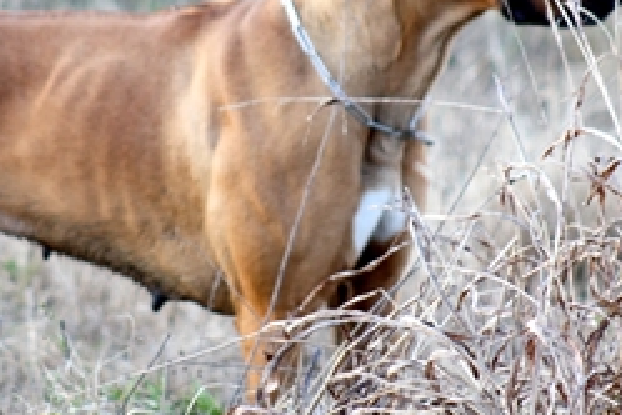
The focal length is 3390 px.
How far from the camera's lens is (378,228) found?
813 cm

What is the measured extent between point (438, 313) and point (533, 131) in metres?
6.38

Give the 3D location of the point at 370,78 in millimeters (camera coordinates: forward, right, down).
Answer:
(8199, 145, -311)

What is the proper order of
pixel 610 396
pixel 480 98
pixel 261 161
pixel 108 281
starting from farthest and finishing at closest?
pixel 480 98, pixel 108 281, pixel 261 161, pixel 610 396

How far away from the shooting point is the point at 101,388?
7.06 metres

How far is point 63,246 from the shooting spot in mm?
8956

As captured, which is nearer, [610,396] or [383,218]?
[610,396]

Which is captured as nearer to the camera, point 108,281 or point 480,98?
point 108,281

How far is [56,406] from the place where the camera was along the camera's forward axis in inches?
291

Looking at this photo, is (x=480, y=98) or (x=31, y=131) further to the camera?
(x=480, y=98)

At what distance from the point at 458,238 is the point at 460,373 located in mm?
377

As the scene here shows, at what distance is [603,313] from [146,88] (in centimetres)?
333

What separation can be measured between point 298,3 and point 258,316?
797 millimetres

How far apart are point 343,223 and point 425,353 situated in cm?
171

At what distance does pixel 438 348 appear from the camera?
5.84m

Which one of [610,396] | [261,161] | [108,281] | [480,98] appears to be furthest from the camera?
[480,98]

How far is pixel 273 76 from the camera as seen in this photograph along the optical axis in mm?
8255

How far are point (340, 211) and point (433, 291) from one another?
6.63ft

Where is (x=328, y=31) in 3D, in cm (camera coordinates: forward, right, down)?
(826, 4, -43)

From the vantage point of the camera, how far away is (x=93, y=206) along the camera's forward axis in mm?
8785

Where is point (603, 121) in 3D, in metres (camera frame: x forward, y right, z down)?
(13.90, 1.19, -0.35)

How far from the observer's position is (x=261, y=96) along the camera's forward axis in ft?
27.0

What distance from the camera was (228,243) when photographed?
8.27 metres
